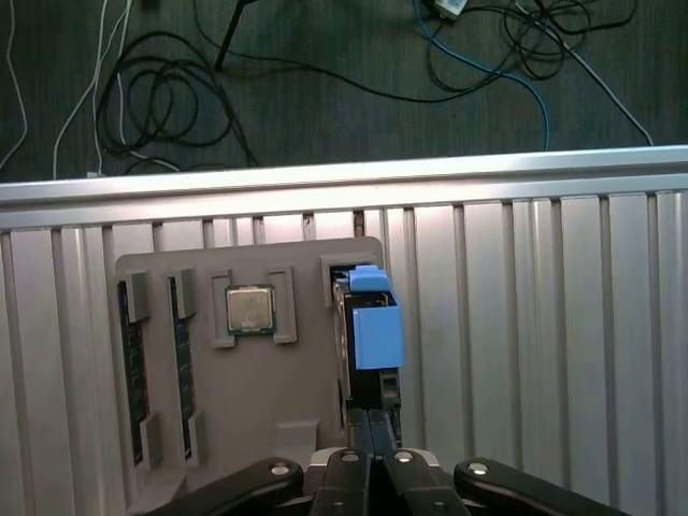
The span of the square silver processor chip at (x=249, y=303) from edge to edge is 3.4 centimeters.
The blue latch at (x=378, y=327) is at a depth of 18.1 centimeters.
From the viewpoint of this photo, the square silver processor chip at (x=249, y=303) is 31.7 centimeters away.
